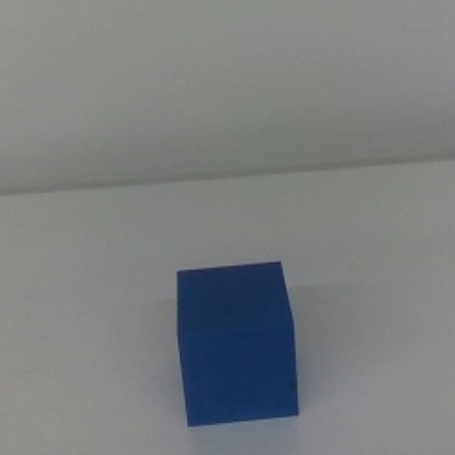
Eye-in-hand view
The true length of the blue cube, not its pixel size, is 7 centimeters.
From the image, the width of the blue cube is estimated at 5 centimeters.
